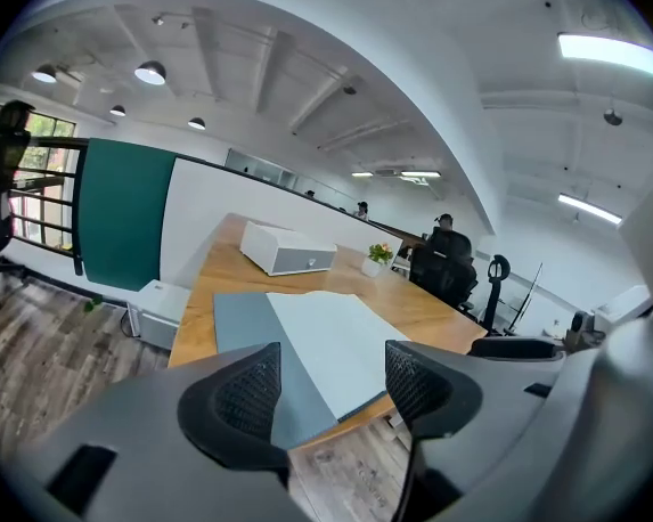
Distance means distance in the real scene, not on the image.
Straight-line distance, the spot at (386,221) to the spot at (274,390): 569 cm.
In this image, the depth of the spot at (274,390) is roughly 8 cm.
From the viewpoint of this photo, the spot at (242,262) is 38 cm away.
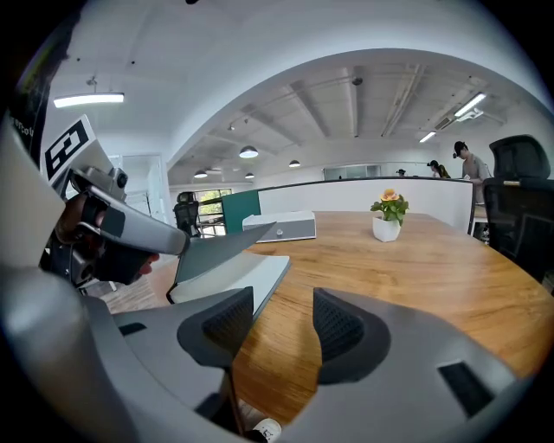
Straight-line distance, the spot at (334,105) to the spot at (329,150): 200 cm.
In this image, the depth of the spot at (182,309) is roughly 6 cm.
From the viewpoint of this photo, the spot at (354,115) is 315 cm away.
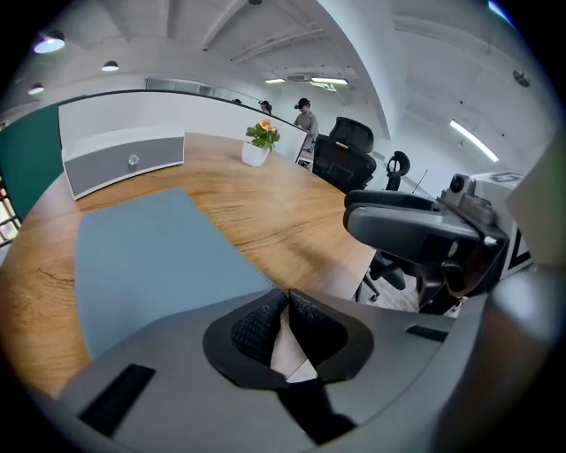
Straight-line distance, the spot at (203,240) to the spot at (262,226): 9 cm.
In this image, the depth of the spot at (262,226) is roughly 20 cm.
From the viewpoint of this photo, the spot at (332,295) is 15 cm away.
